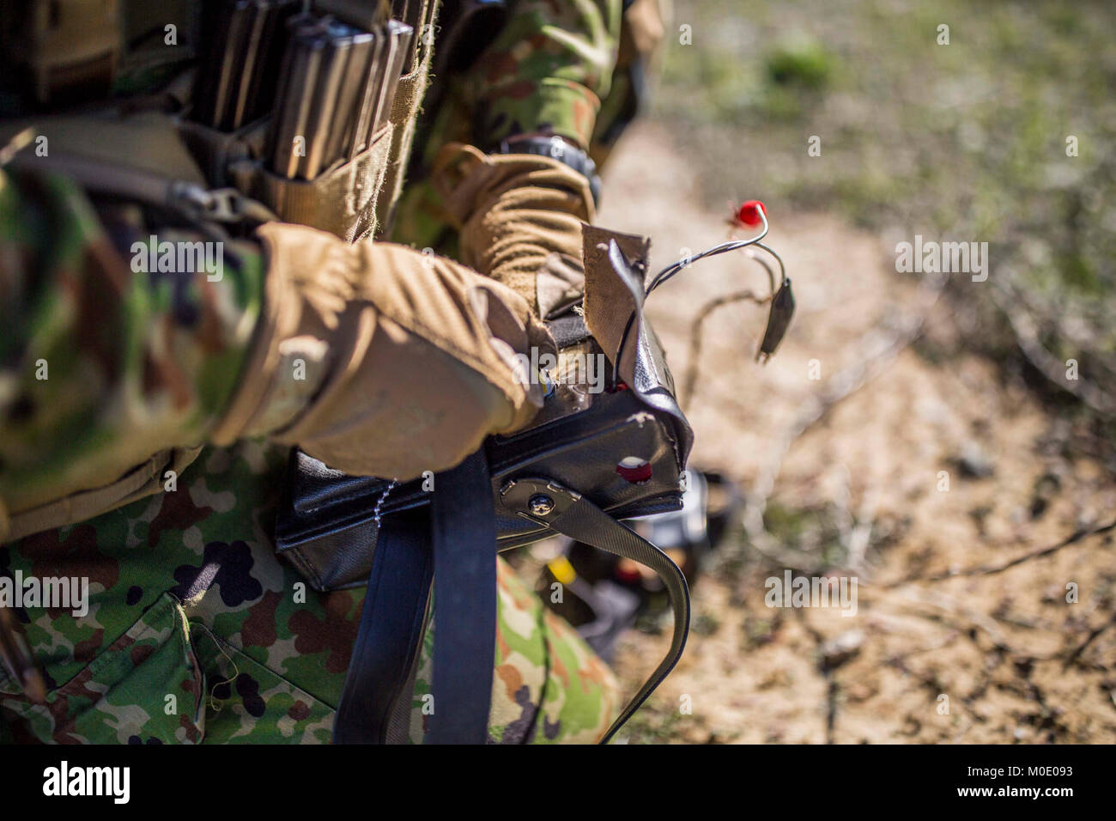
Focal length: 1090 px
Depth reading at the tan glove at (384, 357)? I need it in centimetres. Maybe 61.0 cm.
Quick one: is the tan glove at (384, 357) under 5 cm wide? no
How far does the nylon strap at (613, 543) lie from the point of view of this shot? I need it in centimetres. Looks like 72.6 cm.
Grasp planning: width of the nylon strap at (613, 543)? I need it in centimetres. Approximately 2.2 cm.
